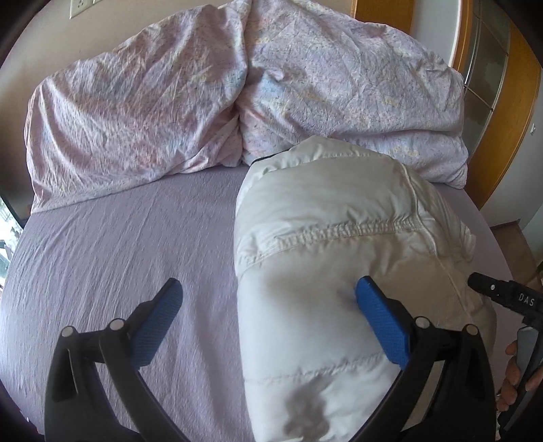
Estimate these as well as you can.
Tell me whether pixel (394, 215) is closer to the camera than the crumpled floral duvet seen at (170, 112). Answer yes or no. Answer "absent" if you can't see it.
yes
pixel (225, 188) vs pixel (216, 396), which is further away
pixel (225, 188)
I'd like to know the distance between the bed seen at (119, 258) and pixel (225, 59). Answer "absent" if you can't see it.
34.3 cm
